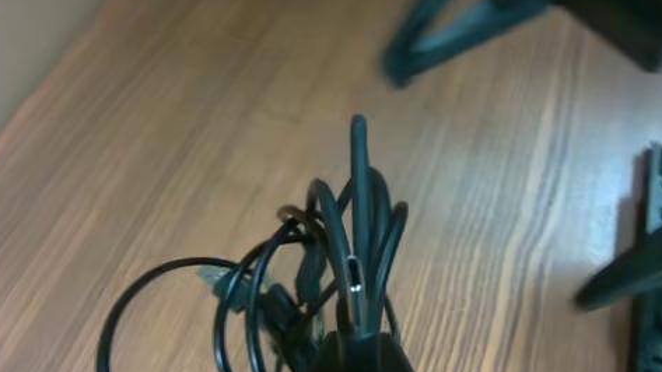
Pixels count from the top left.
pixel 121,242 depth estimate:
49.7 cm
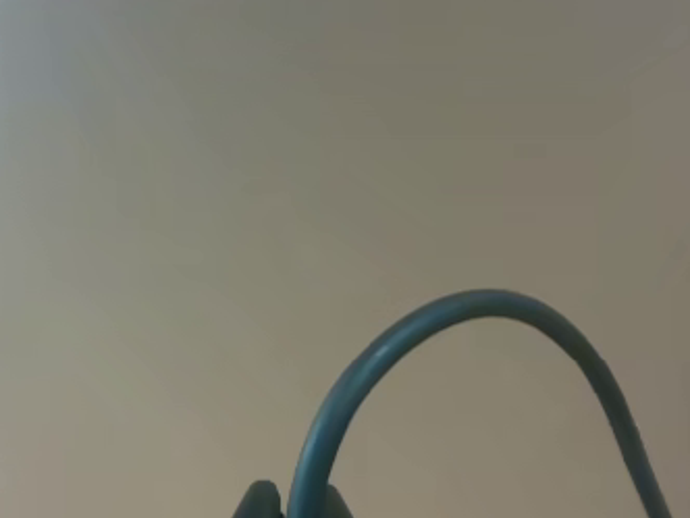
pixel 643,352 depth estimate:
55.1 cm
